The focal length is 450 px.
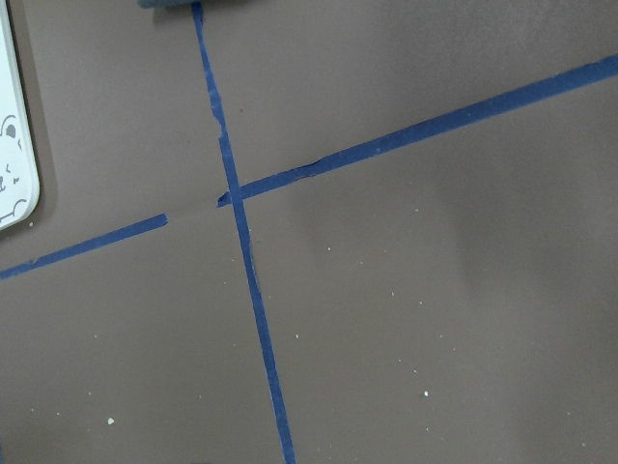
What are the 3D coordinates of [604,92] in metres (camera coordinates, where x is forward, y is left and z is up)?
(0.220, -0.146, 0.068)

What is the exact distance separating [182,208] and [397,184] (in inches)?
6.91

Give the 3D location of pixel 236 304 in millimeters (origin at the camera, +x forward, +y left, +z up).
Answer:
(334, 55, -56)

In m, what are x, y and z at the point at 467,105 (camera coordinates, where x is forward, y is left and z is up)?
(0.251, -0.089, 0.070)

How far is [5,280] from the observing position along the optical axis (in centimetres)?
48.1

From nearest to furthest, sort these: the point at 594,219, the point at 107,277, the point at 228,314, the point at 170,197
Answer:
1. the point at 594,219
2. the point at 228,314
3. the point at 170,197
4. the point at 107,277

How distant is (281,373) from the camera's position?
1.042 ft

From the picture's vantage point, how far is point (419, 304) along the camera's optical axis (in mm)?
269

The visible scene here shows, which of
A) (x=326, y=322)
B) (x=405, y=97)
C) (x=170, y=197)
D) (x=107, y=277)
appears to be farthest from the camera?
(x=107, y=277)

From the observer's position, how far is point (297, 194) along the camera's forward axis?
1.001 ft

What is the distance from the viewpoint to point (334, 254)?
294 millimetres

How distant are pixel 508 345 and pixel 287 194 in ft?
0.543

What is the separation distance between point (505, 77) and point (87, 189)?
1.165 ft

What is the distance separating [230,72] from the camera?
0.327 meters

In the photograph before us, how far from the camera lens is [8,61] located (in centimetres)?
44.7

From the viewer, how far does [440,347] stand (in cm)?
26.4

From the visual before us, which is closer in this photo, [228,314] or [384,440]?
[384,440]

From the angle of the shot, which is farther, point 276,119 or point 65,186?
point 65,186

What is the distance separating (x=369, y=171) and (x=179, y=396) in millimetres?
242

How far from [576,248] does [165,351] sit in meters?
0.308

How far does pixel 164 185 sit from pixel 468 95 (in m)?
0.239

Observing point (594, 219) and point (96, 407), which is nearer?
point (594, 219)

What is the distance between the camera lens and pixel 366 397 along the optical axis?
11.33 inches
